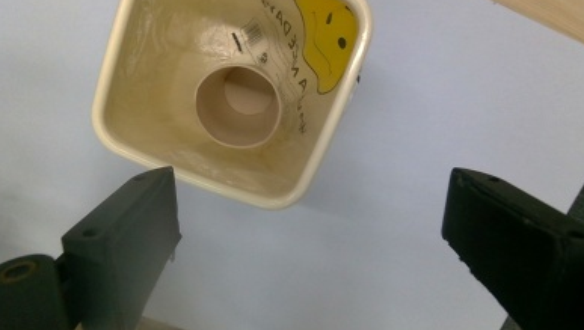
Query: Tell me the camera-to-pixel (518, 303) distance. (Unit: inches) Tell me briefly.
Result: I'd estimate 2.9 inches.
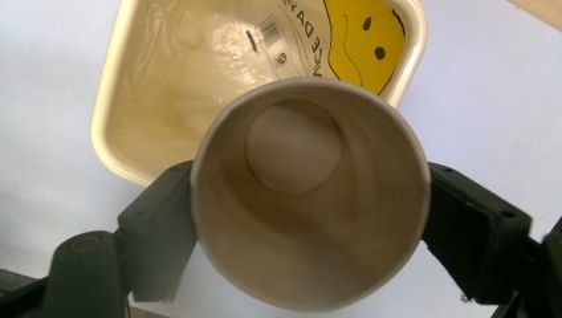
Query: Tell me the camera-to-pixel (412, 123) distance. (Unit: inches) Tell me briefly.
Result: I'd estimate 12.8 inches.
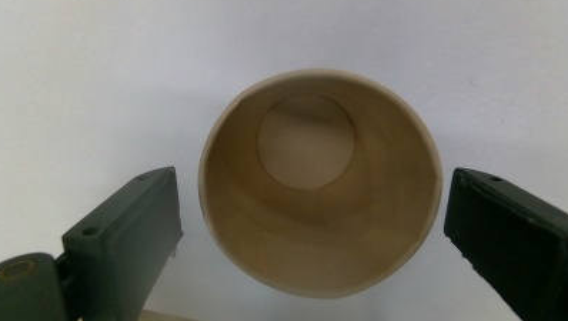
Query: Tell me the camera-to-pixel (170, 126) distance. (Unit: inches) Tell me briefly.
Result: I'd estimate 7.0 inches.
